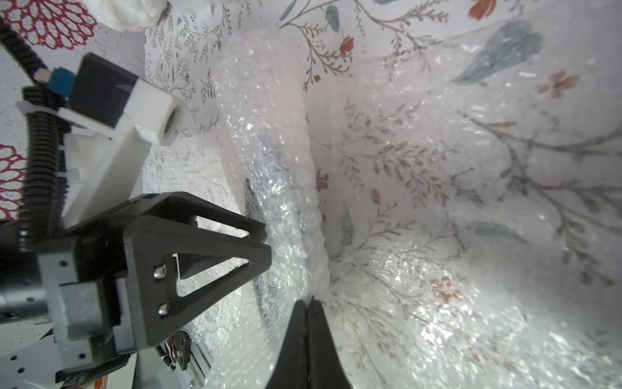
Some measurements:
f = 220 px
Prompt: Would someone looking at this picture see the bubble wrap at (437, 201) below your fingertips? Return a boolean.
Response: False

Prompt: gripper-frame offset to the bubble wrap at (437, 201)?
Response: Right by 0.073 m; up by 0.028 m; forward by 0.046 m

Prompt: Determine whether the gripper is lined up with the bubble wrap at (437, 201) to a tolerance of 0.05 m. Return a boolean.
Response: False

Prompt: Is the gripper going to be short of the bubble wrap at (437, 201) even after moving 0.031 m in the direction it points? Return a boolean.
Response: True

